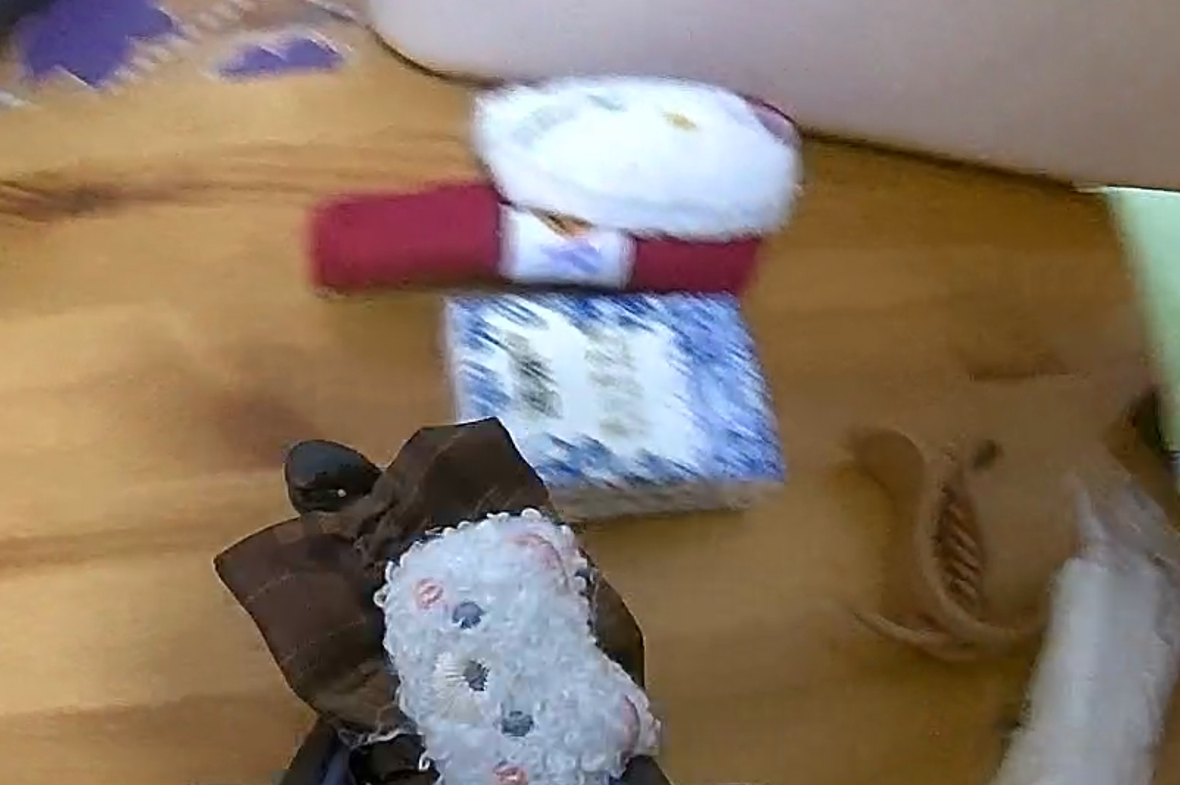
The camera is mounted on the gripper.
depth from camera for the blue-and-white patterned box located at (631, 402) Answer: roughly 22.8 cm
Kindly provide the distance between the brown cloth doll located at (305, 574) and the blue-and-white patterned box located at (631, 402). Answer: roughly 10.6 cm
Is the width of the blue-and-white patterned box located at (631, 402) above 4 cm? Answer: yes
